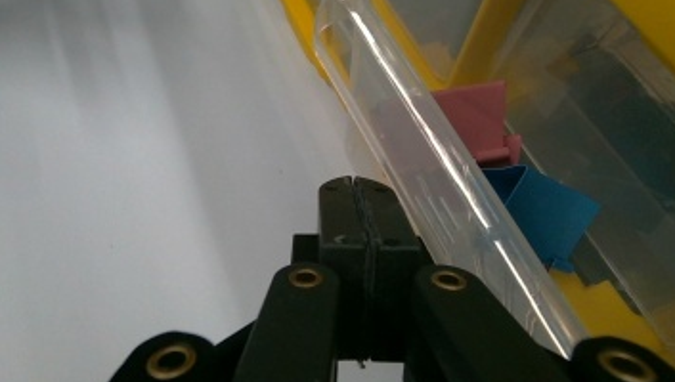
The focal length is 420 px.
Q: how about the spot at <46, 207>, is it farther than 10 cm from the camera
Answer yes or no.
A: Yes
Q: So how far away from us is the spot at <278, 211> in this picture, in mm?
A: 287 mm
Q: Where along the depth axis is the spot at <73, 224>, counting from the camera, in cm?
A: 27.7 cm
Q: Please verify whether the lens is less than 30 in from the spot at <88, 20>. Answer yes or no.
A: Yes
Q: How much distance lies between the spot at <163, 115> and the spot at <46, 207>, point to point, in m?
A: 0.104 m
